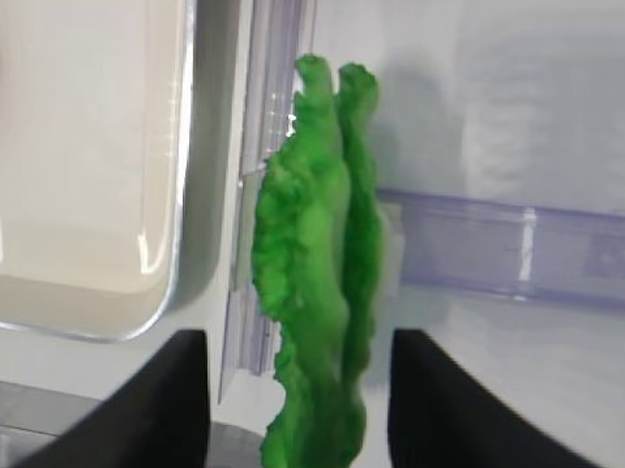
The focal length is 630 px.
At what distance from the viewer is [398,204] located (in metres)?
0.227

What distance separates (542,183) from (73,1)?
176 millimetres

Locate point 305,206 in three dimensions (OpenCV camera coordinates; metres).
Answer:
(-0.001, -0.005, 0.115)

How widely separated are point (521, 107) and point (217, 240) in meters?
0.118

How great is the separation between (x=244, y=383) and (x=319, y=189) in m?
0.157

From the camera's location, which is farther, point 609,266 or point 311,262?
point 609,266

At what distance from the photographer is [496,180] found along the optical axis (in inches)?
8.71

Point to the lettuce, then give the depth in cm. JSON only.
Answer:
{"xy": [316, 275], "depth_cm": 11.2}

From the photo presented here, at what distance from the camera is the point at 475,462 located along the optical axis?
0.245 feet

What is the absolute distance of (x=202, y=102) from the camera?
0.228 metres

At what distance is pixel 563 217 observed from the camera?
22.0 centimetres

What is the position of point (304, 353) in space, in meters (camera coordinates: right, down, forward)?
(-0.001, 0.022, 0.116)

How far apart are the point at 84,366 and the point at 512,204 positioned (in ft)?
0.588

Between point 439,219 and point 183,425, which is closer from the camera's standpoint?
point 183,425

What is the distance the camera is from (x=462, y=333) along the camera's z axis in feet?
0.769

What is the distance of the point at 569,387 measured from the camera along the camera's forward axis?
0.765 feet

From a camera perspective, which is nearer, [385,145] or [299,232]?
[299,232]

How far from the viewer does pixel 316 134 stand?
0.390 ft
